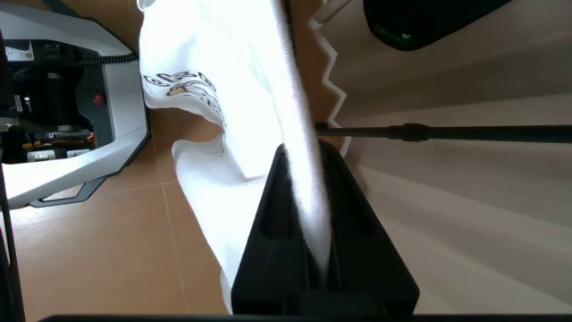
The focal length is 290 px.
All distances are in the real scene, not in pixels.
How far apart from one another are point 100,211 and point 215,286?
0.543 meters

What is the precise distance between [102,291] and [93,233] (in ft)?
0.760

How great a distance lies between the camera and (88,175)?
2.708 ft

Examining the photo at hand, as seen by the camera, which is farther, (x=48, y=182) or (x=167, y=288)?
(x=167, y=288)

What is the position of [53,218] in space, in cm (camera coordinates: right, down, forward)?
(-81.6, 19.8, 99.3)

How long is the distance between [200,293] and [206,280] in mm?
62

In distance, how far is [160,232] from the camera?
111.0cm

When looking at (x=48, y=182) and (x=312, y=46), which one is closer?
(x=48, y=182)

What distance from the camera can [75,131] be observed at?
89.2 cm

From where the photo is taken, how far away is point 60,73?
2.941 ft

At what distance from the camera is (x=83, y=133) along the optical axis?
89.3cm

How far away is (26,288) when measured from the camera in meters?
0.996

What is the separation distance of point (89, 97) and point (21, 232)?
0.537m

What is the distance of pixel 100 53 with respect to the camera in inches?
35.08

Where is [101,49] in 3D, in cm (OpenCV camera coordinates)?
(-57.9, -36.0, 89.3)

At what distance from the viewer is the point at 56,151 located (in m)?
0.845

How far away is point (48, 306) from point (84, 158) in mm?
639

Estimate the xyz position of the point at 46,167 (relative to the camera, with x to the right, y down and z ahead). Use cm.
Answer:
(-67.2, 1.4, 79.3)

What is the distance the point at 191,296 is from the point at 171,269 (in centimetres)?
14.8

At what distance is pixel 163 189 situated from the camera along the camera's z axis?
3.600 feet
